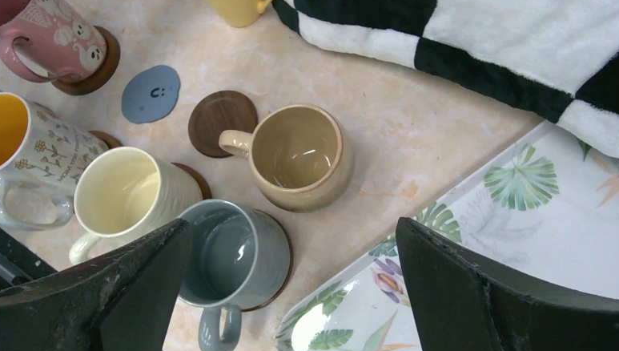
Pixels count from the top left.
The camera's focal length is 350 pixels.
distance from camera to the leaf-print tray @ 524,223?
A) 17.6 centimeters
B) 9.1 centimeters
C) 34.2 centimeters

C

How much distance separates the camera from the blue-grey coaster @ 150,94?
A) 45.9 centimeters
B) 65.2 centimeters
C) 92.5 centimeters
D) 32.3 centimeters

A

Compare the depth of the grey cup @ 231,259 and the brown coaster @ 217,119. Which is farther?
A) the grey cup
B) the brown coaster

B

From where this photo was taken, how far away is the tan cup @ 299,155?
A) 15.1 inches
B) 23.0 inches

A

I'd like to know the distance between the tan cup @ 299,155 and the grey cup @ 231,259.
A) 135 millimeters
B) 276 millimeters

A

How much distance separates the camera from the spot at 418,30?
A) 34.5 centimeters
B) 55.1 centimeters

A

